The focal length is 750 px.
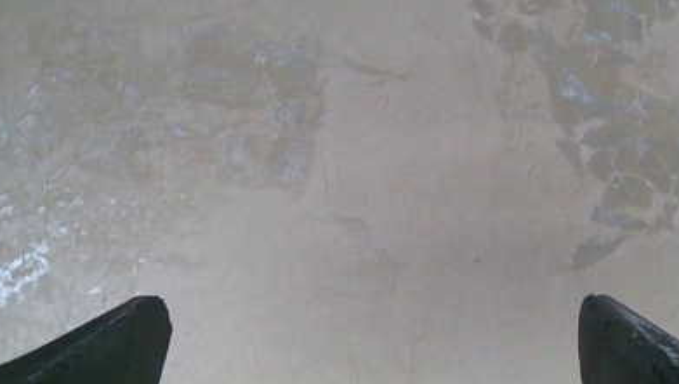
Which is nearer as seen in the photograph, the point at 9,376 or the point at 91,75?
the point at 9,376

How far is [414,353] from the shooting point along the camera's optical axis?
14.98 inches

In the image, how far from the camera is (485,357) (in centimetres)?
38.3

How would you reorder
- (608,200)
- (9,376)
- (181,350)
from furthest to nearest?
(608,200) → (181,350) → (9,376)

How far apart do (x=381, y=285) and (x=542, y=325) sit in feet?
0.292

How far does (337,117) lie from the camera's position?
0.391 meters

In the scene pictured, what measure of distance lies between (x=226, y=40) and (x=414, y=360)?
0.190 m

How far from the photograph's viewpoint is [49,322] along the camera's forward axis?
367 millimetres

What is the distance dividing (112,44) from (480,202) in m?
0.204

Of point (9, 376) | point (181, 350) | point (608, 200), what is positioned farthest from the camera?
point (608, 200)

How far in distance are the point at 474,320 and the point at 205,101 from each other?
6.99 inches

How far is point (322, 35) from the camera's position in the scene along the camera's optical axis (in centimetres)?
39.5

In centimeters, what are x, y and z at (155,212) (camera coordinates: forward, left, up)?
(37.8, 8.9, -1.0)

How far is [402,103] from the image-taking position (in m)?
0.395

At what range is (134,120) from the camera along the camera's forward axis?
1.253ft

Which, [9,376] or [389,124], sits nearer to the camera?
[9,376]

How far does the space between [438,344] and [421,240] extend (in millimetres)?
54

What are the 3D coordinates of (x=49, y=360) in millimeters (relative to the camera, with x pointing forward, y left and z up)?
(109, 40, -24)

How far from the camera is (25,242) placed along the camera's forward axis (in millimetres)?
371

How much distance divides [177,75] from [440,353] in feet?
0.637

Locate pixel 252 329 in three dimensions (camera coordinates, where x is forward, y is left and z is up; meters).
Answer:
(0.375, 0.042, -0.068)

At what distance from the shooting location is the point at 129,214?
0.376 metres
